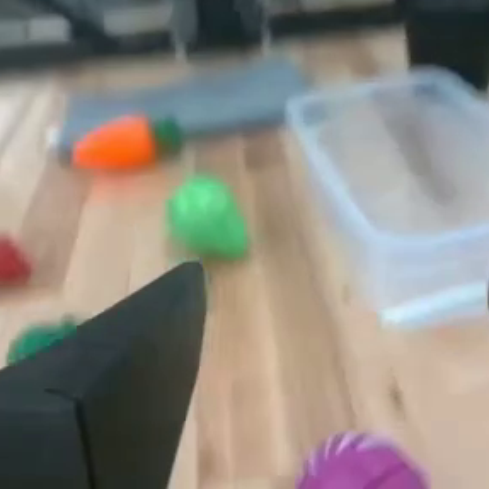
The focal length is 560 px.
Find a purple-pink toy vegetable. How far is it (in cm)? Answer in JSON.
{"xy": [356, 462], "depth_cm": 22.8}
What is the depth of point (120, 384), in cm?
6.7
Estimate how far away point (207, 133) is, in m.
0.517
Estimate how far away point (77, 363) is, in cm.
6.6
